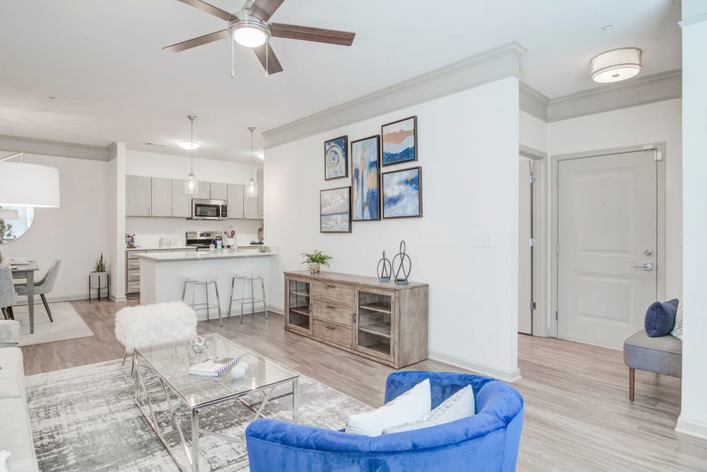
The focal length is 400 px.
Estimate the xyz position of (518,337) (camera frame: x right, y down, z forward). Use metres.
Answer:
(1.94, 1.19, 4.73)

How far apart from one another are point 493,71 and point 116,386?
3.98m

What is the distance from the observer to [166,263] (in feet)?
16.9

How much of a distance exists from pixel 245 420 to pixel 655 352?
2.81 meters

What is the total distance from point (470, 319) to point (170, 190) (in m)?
6.22

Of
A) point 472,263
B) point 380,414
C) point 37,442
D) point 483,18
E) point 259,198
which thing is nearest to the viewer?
point 380,414

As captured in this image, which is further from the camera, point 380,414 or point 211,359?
point 211,359

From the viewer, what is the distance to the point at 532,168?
468 cm

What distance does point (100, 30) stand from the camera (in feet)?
10.0

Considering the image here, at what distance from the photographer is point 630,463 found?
2.12m

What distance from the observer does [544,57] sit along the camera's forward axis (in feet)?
11.4

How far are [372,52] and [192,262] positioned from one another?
11.8 feet

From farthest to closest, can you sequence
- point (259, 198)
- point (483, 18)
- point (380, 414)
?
point (259, 198) > point (483, 18) > point (380, 414)

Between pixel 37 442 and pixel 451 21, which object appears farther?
pixel 451 21

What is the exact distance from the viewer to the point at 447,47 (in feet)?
11.0

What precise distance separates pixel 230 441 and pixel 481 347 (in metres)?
2.20

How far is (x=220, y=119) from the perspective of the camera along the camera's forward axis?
5426mm

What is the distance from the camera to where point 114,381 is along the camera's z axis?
10.7ft

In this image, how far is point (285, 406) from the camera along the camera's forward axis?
2.81m

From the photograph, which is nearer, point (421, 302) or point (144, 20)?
point (144, 20)

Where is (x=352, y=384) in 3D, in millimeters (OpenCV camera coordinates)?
(-8, 1182, 3209)

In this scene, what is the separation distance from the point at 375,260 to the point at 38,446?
10.3 ft

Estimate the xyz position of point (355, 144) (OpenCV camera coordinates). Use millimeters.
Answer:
(20, -1055, 4664)
